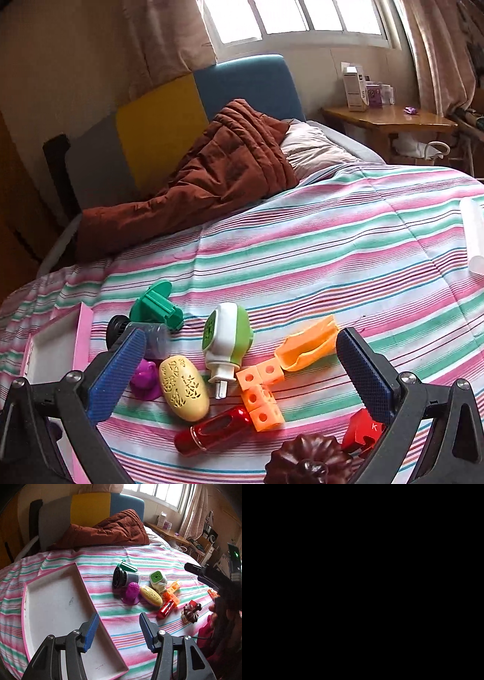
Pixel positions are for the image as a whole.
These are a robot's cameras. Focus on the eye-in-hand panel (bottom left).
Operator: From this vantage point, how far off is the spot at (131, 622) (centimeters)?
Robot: Estimated at 19.5 cm.
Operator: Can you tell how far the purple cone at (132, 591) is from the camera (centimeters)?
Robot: 21.0 cm, roughly.
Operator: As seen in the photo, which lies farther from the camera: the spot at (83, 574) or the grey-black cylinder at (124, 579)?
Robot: The spot at (83, 574) is further away.
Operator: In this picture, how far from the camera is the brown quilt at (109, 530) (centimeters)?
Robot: About 35.2 cm from the camera.
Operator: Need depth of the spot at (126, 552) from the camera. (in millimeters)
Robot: Approximately 373 mm.
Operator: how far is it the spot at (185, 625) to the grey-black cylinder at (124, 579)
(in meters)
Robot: Around 0.222 m.
